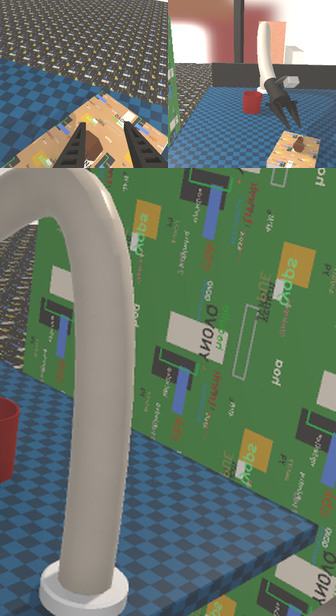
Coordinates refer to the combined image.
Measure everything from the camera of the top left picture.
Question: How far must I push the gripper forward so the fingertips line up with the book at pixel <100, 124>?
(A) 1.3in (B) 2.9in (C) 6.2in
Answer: (B) 2.9in

